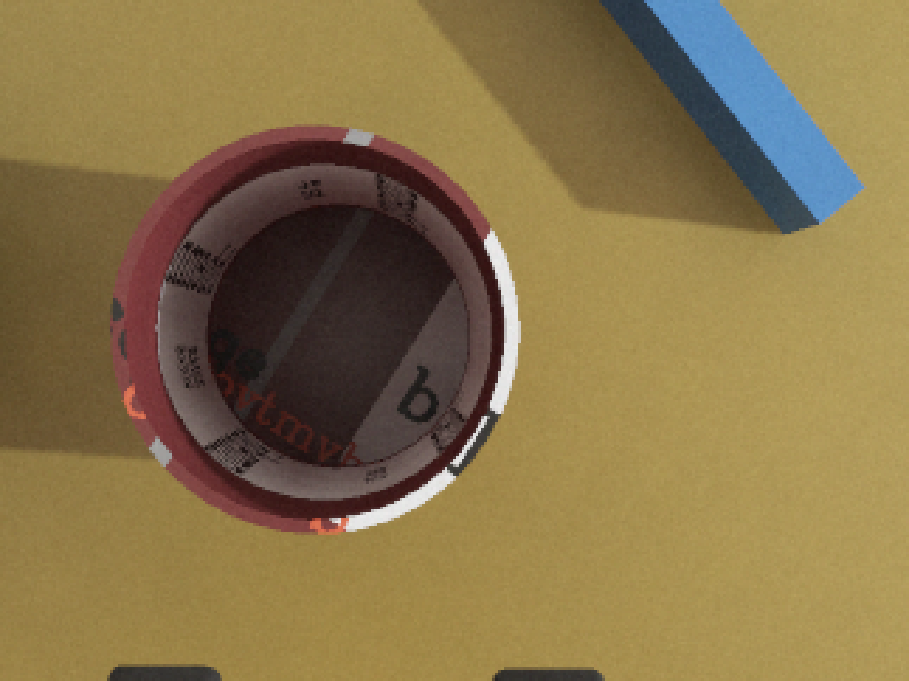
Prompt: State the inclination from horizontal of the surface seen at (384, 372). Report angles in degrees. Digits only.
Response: 0

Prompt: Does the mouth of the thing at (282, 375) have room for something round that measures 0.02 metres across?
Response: Yes.

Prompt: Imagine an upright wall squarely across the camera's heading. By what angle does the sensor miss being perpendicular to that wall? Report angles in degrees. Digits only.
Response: 3

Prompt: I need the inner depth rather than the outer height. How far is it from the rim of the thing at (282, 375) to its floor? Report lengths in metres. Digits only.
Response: 0.07

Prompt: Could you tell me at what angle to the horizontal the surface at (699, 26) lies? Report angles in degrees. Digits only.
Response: 0

